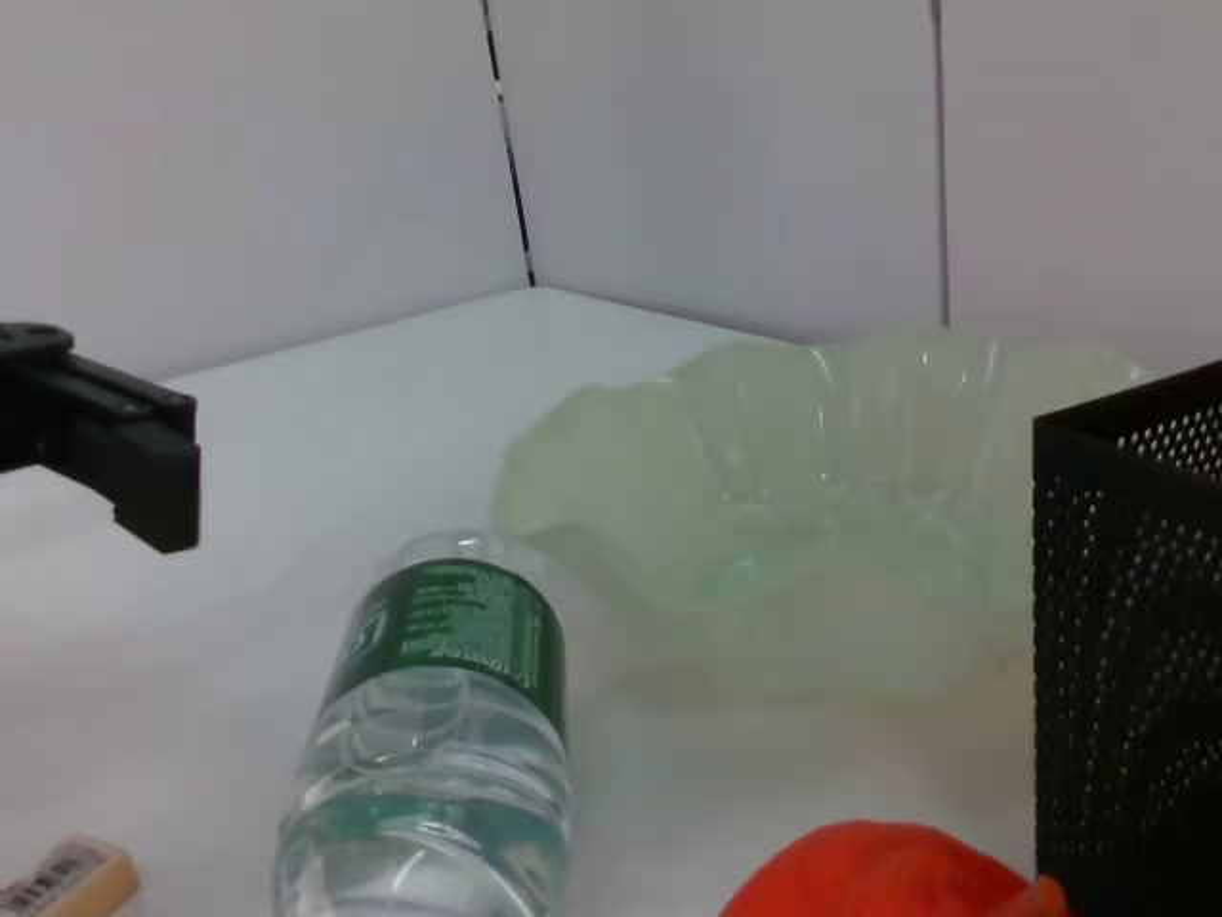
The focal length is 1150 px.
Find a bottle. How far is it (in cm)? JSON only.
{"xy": [430, 793], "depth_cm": 23.1}
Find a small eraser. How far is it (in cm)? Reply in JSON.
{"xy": [86, 877], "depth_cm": 28.0}
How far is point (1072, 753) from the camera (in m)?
0.219
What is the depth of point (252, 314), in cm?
80.1
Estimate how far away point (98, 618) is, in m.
0.447
